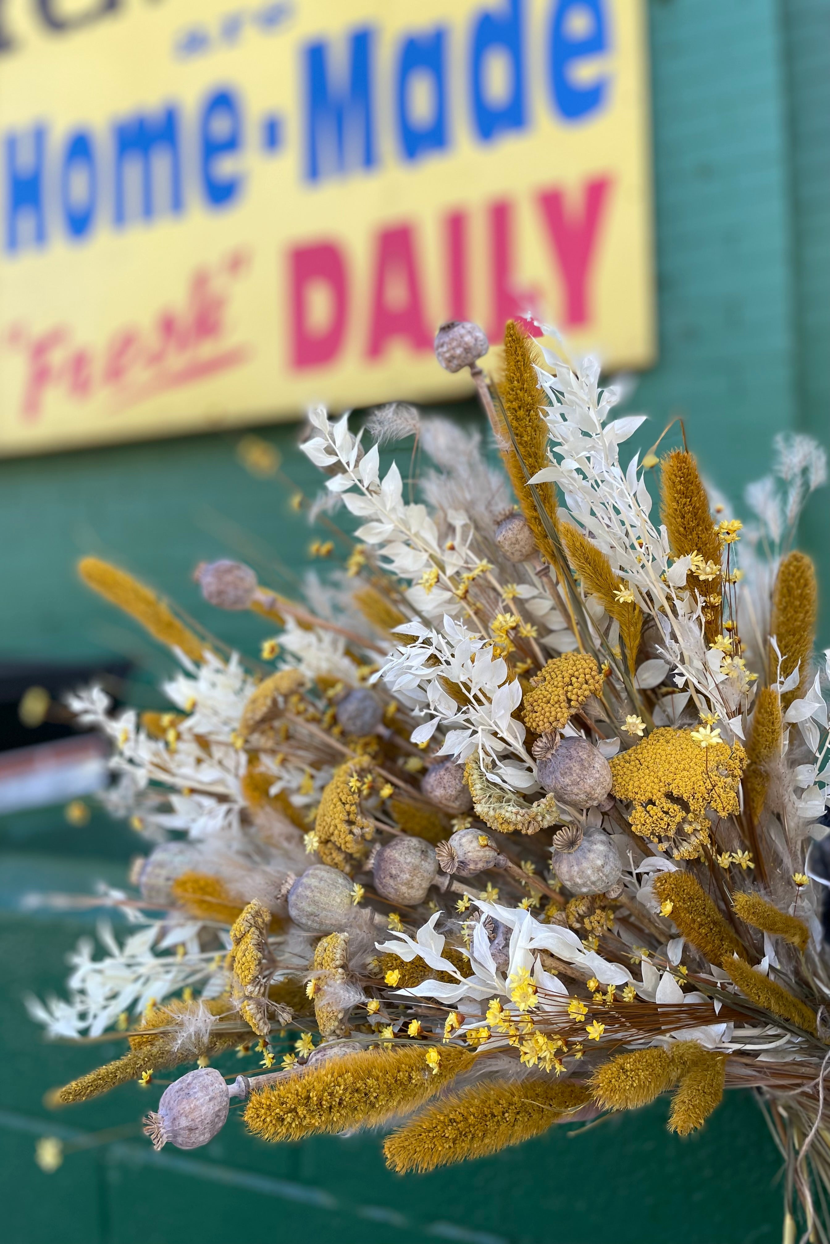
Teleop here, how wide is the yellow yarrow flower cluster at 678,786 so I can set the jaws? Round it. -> 0.06m
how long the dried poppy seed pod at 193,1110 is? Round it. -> 0.05m
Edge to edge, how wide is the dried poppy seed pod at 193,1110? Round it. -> 0.03m
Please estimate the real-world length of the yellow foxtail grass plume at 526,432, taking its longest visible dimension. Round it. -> 0.11m
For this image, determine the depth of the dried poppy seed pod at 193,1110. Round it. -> 0.58m
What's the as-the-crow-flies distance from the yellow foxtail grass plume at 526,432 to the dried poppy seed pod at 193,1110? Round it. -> 0.32m
